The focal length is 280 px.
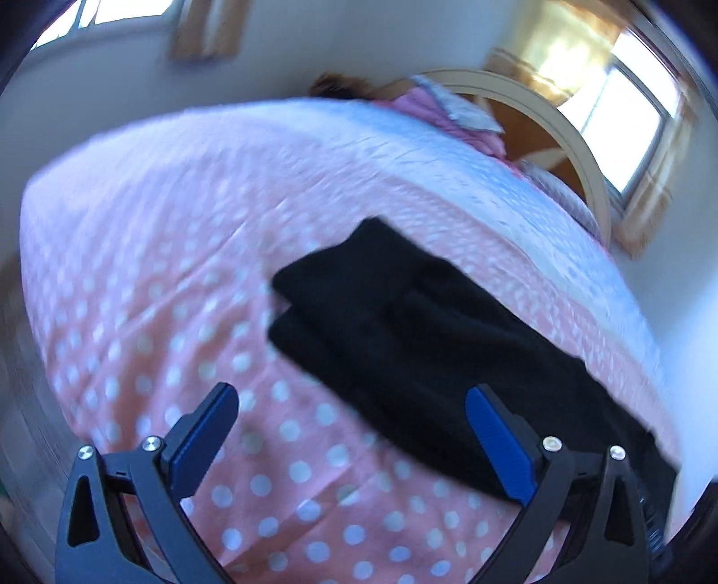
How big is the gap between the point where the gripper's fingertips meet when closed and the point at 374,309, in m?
0.039

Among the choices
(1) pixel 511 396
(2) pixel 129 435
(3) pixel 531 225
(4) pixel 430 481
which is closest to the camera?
(2) pixel 129 435

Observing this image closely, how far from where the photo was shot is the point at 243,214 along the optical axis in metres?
0.196

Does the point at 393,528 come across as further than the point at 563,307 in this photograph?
No

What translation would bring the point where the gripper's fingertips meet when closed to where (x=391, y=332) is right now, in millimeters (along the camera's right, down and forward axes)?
(22, -21, 14)

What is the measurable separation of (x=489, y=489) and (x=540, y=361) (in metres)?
0.115

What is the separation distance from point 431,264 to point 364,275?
59 millimetres

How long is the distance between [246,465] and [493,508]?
13.4cm

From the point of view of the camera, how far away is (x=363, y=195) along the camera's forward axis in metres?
0.288

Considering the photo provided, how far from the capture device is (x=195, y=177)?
0.691ft

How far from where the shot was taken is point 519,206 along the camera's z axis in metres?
0.577

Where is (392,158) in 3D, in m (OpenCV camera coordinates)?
(0.072, -0.256, 0.423)

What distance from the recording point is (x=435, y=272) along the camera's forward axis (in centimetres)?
18.4

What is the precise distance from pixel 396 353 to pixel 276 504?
92 millimetres

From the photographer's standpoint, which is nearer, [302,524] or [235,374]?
[302,524]

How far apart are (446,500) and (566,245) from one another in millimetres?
730

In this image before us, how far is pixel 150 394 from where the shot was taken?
9.9 cm

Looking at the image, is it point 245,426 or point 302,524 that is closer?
point 302,524

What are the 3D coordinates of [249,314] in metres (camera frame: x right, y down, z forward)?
(-0.056, 0.004, 0.145)

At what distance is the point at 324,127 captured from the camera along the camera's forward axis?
1.486 feet

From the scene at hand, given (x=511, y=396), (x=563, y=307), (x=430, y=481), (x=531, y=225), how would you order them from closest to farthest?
(x=430, y=481), (x=511, y=396), (x=563, y=307), (x=531, y=225)

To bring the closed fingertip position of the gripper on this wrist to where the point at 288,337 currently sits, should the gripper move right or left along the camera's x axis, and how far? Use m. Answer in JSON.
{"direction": "left", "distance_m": 0.030}

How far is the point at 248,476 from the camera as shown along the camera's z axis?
94 mm

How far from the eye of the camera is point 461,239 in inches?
11.83

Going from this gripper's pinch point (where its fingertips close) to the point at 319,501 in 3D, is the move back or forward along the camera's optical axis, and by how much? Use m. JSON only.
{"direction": "back", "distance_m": 0.037}

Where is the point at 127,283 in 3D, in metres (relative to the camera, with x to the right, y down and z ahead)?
(-0.136, -0.014, 0.127)

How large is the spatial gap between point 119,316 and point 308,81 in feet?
6.522
